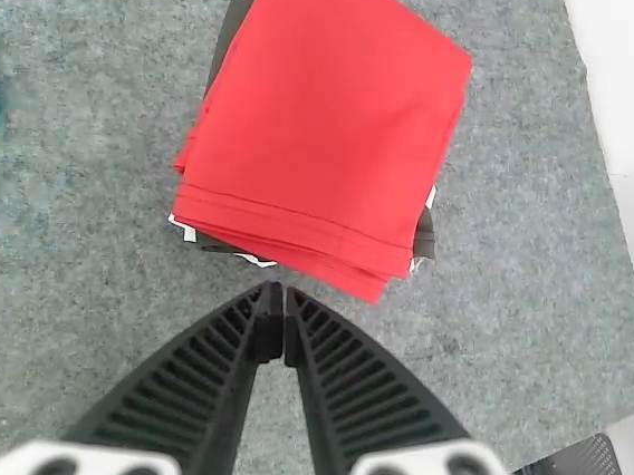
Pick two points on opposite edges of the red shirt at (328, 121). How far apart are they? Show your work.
True span: about 15.0 cm
Endpoints: (211, 83), (443, 158)
Span in the image = sqrt((443 - 211)^2 + (158 - 83)^2) = 244 px
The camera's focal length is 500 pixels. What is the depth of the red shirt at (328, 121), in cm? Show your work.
Depth = focal length * true span / span in the image = 500 * 15.0 / 244 = 30.7 cm
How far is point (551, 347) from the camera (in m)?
0.400
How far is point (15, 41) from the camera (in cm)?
29.2
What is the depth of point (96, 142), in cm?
30.1
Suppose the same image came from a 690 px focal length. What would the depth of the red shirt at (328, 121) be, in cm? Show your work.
Depth = focal length * true span / span in the image = 690 * 15.0 / 244 = 42.4 cm
